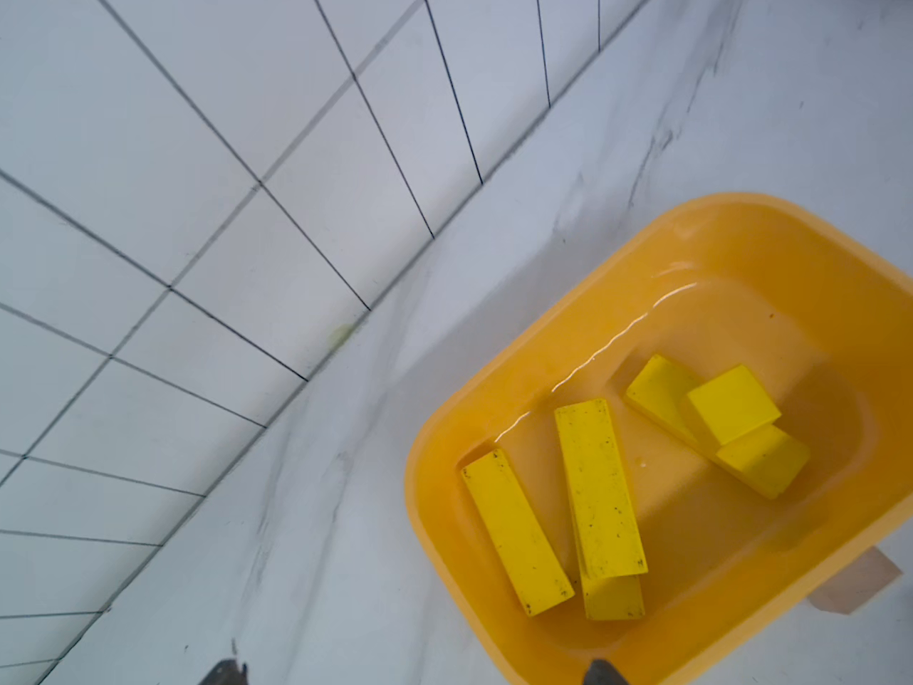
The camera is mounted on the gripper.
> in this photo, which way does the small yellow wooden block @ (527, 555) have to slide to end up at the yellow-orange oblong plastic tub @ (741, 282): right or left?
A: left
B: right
B: right
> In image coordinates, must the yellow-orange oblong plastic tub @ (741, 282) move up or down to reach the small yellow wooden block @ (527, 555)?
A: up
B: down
B: down
